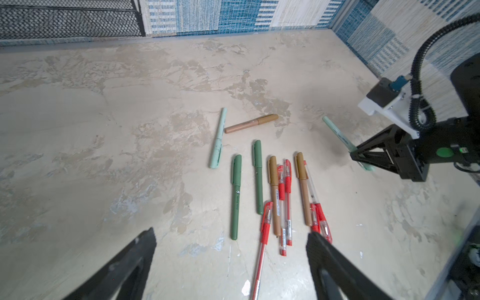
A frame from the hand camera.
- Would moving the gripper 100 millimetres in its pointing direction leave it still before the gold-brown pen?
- Yes.
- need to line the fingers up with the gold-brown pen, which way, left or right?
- I'd say right.
